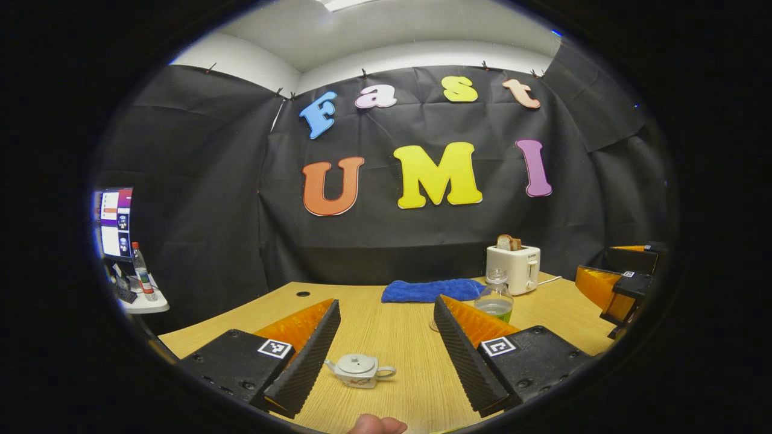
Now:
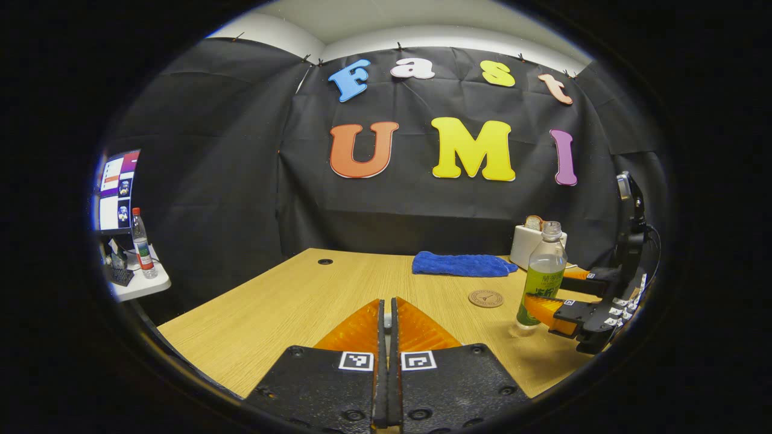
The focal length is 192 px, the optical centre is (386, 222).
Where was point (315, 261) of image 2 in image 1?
[293, 294]
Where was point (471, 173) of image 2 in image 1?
[437, 201]
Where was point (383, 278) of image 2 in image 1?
[353, 308]
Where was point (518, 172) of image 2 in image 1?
[485, 192]
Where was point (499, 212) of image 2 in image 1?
[468, 236]
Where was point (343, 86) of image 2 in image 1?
[312, 122]
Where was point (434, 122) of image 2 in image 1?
[396, 152]
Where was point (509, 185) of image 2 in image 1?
[477, 207]
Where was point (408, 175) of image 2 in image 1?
[375, 209]
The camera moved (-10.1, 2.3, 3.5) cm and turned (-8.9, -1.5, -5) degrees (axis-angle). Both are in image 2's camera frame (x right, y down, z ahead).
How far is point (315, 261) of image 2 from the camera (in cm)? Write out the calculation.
Match in image 1: (293, 294)
Lens distortion: too large to triangulate
Depth ~ 64.2 cm
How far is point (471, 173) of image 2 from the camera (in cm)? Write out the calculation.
Match in image 1: (437, 201)
Lens distortion: too large to triangulate
Depth ~ 67.1 cm
